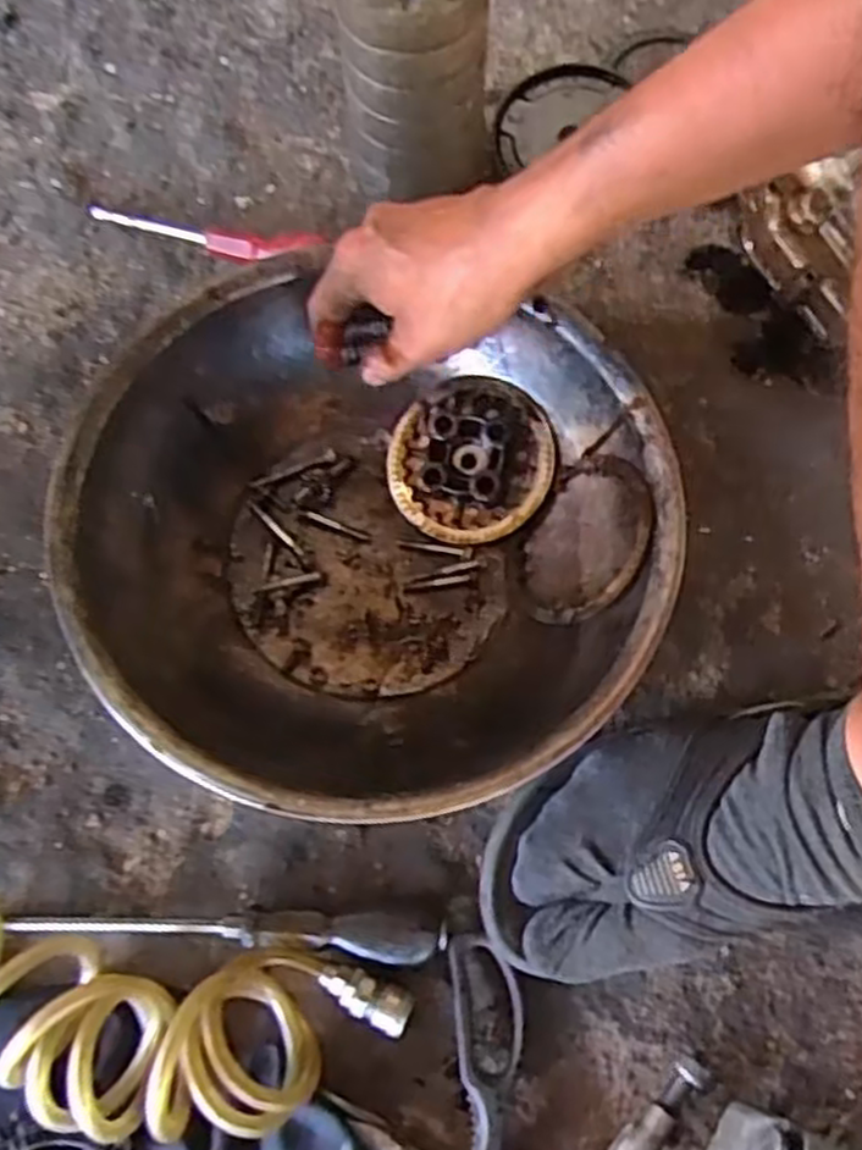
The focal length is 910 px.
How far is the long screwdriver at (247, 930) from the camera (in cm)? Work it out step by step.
Edge pixels: (13, 916), (436, 952)
Real size across the line of sight: about 22.3 cm
Size in pixels = sqrt((436 - 13)^2 + (952 - 916)^2) = 425 px
Depth = focal length * real size / size in pixels = 910 * 22.3 / 425 = 47.7 cm
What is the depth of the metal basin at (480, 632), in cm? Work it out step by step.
Edge pixels: (44, 539), (688, 539)
Real size across the line of sight: about 36.6 cm
Size in pixels = 688 - 44 = 644 px
Depth = focal length * real size / size in pixels = 910 * 36.6 / 644 = 51.7 cm
